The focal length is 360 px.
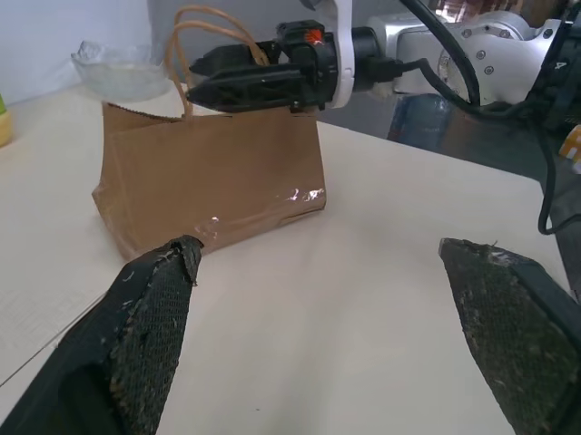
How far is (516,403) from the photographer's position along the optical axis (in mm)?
70

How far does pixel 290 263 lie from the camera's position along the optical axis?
1.111 feet

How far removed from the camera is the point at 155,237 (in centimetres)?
30.5

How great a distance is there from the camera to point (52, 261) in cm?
30.9

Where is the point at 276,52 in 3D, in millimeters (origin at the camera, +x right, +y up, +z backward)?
(-10, 123, -261)

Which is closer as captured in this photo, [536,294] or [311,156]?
[536,294]

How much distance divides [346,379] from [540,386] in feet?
0.682

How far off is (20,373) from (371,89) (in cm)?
30.8

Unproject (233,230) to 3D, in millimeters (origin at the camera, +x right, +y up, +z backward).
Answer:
(-54, -10, -345)

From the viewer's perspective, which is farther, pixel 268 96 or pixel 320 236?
pixel 320 236

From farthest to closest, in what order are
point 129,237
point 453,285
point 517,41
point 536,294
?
point 129,237
point 517,41
point 453,285
point 536,294

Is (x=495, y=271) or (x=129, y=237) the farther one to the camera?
(x=129, y=237)

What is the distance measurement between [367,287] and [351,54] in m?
0.195

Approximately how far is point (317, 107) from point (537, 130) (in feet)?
0.511

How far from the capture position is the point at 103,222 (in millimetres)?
352

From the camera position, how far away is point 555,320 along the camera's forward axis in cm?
6.1

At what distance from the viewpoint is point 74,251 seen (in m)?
0.319

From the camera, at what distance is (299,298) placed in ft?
1.009

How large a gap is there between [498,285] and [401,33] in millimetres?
222

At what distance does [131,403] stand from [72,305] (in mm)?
261

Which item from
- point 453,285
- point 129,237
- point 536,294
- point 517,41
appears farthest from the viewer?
point 129,237

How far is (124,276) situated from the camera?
0.073 meters

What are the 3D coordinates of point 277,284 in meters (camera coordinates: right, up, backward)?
(-0.012, -0.057, -0.318)
